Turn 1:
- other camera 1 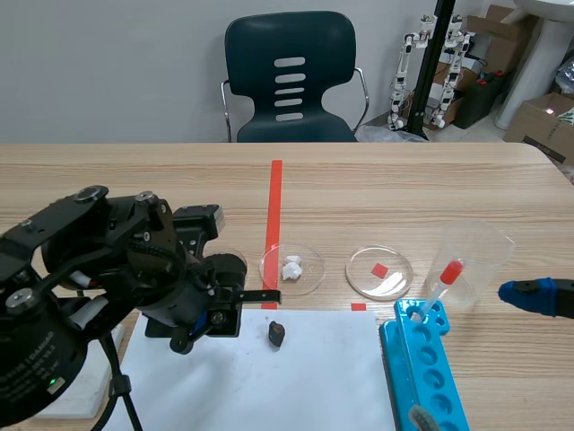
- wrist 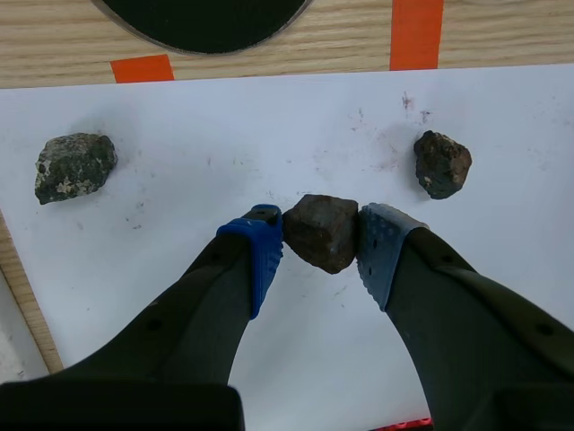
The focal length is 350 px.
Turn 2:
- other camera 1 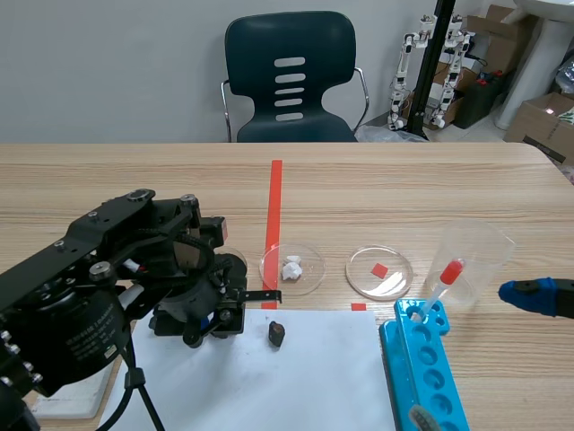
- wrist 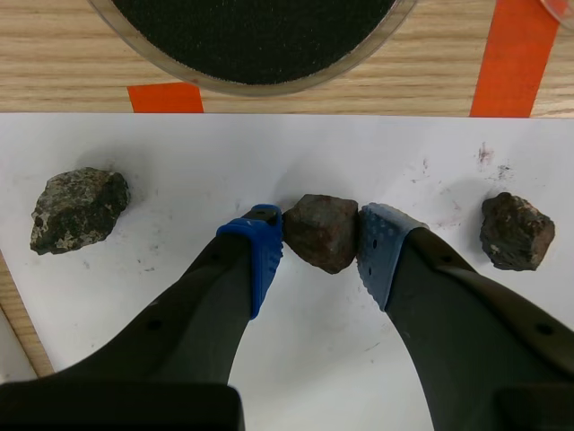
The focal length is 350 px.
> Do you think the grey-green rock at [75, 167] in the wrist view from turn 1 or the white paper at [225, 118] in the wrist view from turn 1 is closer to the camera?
the grey-green rock
